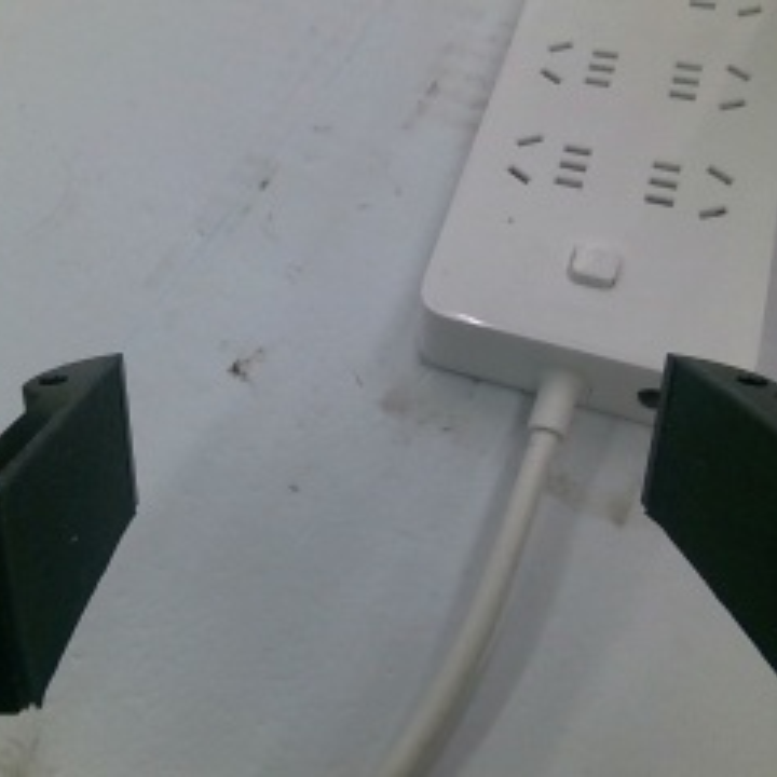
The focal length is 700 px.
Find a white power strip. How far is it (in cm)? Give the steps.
Location: (600, 267)
Opposite edges: (465, 175), (776, 218)
Size in the image = √((776 - 465)² + (218 - 175)²) = 314 px
Real size ≈ 8.7 cm
Depth = focal length · real size / size in the image = 700 · 8.7 / 314 = 19.4 cm
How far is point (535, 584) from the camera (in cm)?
17.9
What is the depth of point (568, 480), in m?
0.192
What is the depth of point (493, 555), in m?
0.175
